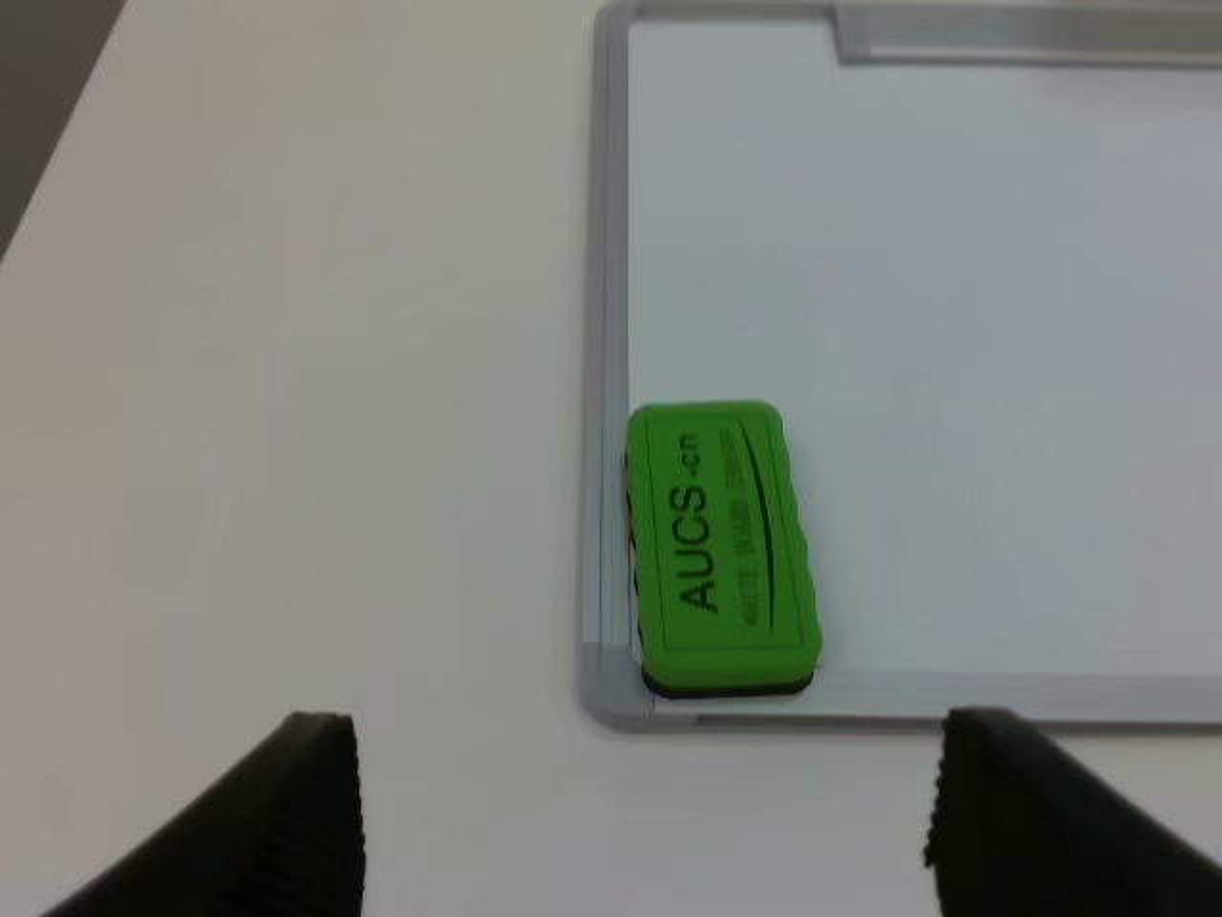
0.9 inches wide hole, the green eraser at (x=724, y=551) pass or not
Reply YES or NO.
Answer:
NO.
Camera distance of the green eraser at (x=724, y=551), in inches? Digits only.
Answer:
15.6
